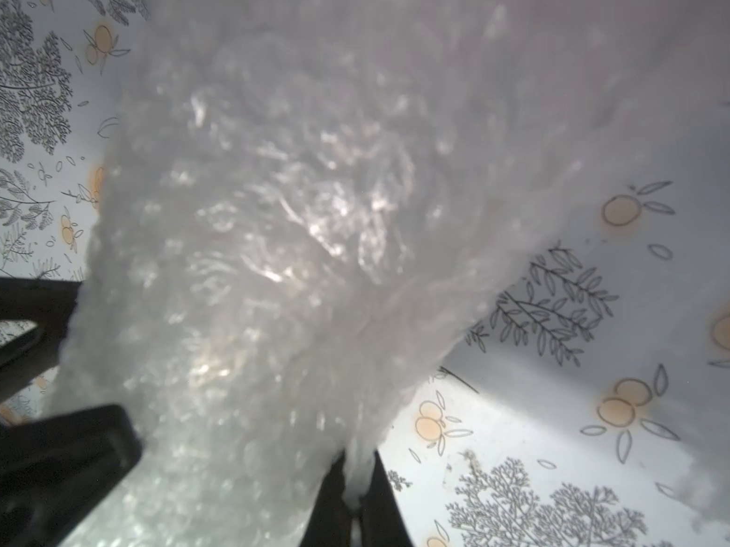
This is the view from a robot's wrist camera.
estimated 3D distance, pixel column 640, row 433 to pixel column 535, row 296: 5.0 cm.
camera range to pixel column 640, row 433: 10.2 cm.
point-to-point distance pixel column 376, row 478–pixel column 631, row 457: 8.6 cm.
estimated 3D distance, pixel column 614, row 158 to pixel column 478, row 414: 8.7 cm.
pixel column 614, row 158 compared to pixel column 37, row 35, nearer: Pixel column 614, row 158.
